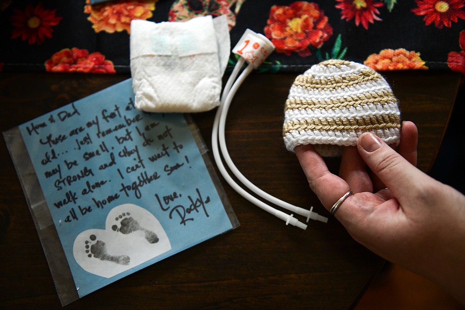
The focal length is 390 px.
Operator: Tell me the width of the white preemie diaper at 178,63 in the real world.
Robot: 8.7cm.
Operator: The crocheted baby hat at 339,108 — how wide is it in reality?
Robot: 8.3cm.
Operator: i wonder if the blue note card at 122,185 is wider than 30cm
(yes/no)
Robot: No.
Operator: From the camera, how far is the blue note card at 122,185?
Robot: 32.4cm.
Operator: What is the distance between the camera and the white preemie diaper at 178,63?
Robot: 32.1cm.
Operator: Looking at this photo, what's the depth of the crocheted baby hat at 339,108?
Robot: 28.1cm.
